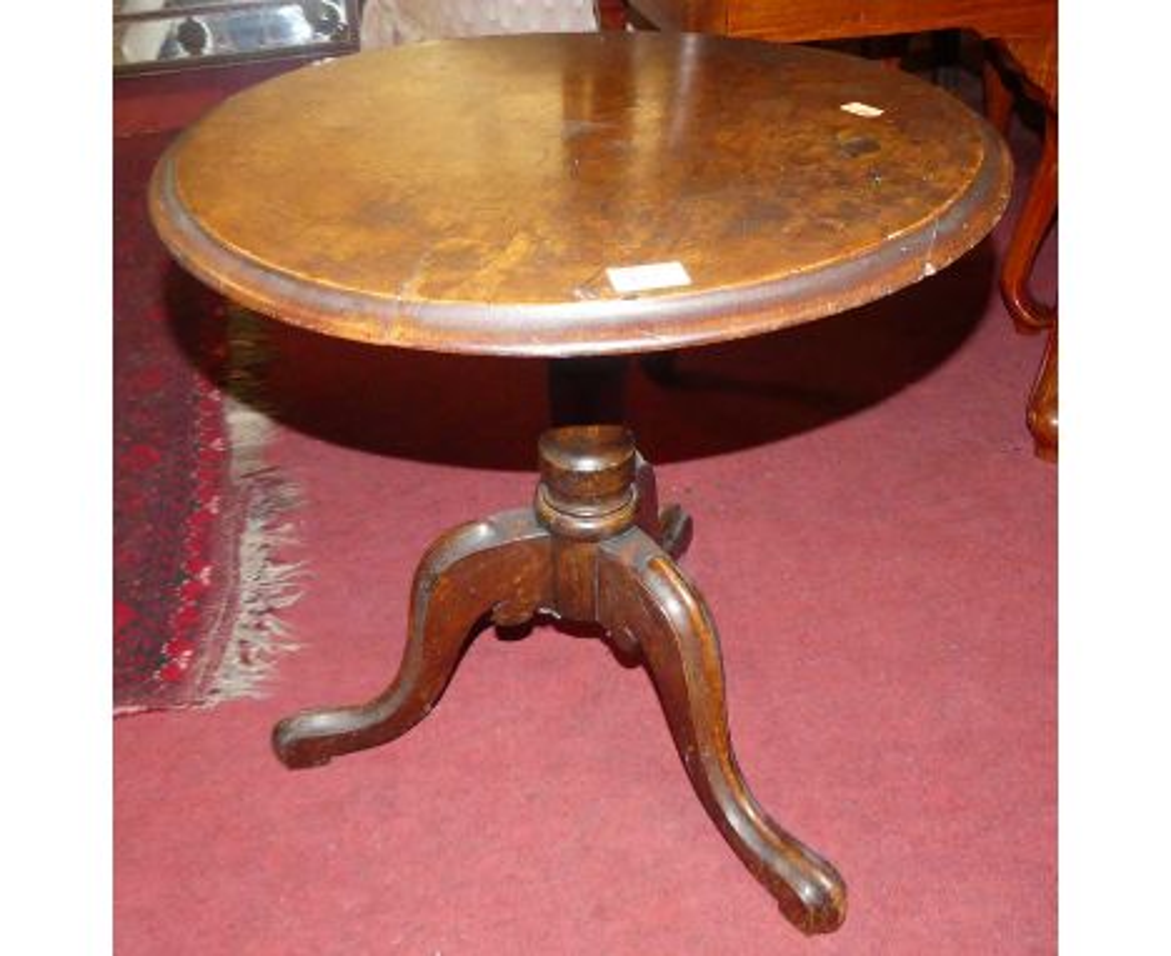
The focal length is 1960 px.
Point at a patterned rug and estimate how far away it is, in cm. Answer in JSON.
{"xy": [188, 476], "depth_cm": 232.9}
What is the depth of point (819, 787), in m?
1.829
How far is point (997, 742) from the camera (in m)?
1.871
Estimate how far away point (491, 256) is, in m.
1.404
